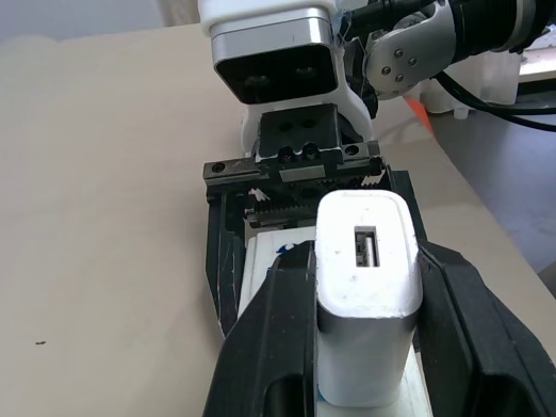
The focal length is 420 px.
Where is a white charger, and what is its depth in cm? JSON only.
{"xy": [366, 291], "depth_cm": 8.9}
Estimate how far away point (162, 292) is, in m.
0.21
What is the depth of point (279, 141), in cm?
17.0
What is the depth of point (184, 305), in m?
0.20
